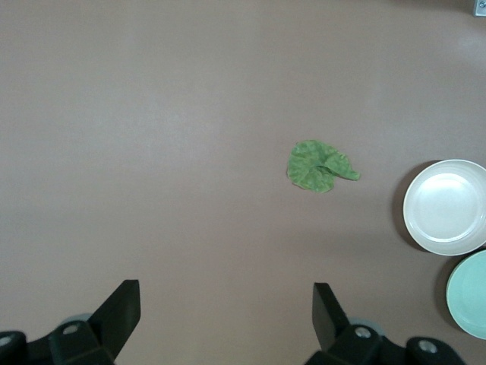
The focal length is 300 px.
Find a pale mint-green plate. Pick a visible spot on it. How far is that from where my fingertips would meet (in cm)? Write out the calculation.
Where the fingertips would meet: at (226, 297), depth ≈ 16.4 cm
Pale mint-green plate: at (466, 285), depth ≈ 62.2 cm
Ahead = object depth - fingertip depth = 62.2 - 16.4 = 45.8 cm
Right of the fingertips ≈ 48.2 cm
Down from the fingertips ≈ 15.0 cm
Total distance = sqrt(ahead^2 + right^2 + down^2) = sqrt(45.8^2 + 48.2^2 + 15.0^2) = 68.2 cm
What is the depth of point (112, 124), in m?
0.627
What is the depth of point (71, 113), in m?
0.628
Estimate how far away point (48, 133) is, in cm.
63.3
